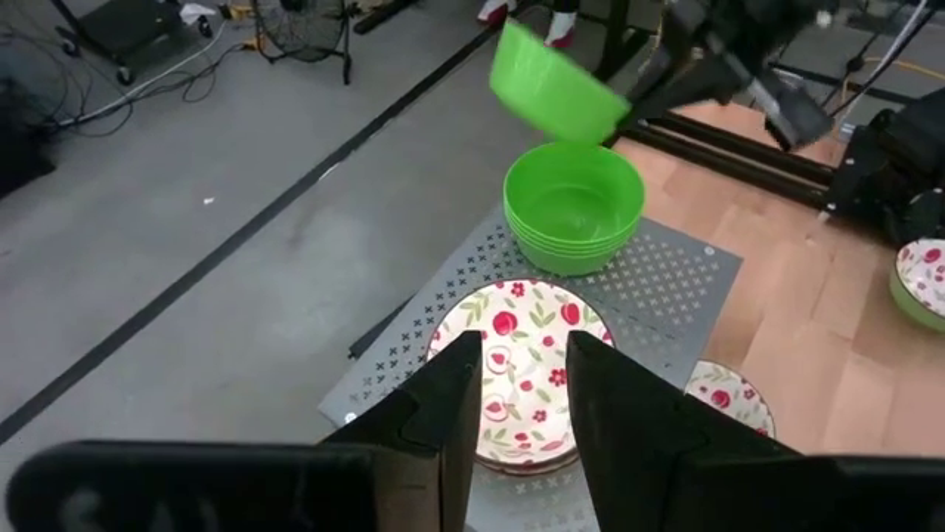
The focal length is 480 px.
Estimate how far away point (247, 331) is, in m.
1.552
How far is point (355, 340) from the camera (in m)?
1.522
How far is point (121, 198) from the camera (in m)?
1.946
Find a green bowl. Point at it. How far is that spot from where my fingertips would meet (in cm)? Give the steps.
Where the fingertips would meet: pixel (520, 355), depth ≈ 11.0 cm
Green bowl: pixel (550, 90), depth ≈ 32.7 cm
Ahead = object depth − fingertip depth = 32.7 − 11.0 = 21.7 cm
Right of the fingertips ≈ 4.0 cm
Down from the fingertips ≈ -14.3 cm
Distance = √(ahead² + right² + down²) = √(21.7² + 4.0² + (-14.3)²) = 26.3 cm
